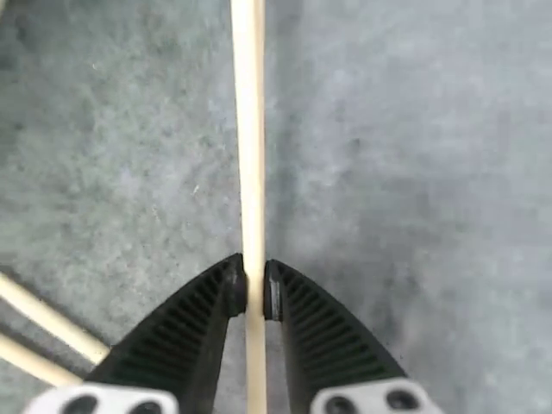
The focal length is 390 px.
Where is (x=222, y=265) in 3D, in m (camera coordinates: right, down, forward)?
(-0.018, 0.017, 0.117)

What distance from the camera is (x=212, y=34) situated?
0.123 m

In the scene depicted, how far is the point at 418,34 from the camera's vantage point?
136 millimetres

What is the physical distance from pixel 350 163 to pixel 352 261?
0.123 feet

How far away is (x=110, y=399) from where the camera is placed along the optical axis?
0.070 meters

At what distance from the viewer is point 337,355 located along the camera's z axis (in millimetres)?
89

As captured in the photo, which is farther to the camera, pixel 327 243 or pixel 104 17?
pixel 327 243

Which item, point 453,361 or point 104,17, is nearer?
point 104,17

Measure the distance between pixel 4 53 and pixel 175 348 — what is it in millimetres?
99

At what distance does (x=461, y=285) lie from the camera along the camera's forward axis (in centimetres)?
16.0

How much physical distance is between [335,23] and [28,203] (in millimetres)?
114

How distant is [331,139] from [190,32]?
2.26 inches

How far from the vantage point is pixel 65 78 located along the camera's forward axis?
117 millimetres

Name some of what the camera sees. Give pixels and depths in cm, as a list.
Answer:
- wooden chopstick (248, 129): 10.4 cm

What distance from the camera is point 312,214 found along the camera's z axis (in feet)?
0.464

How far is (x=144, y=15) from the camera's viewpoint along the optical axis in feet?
0.387

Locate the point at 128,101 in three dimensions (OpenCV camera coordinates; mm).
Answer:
(-48, -33, 122)
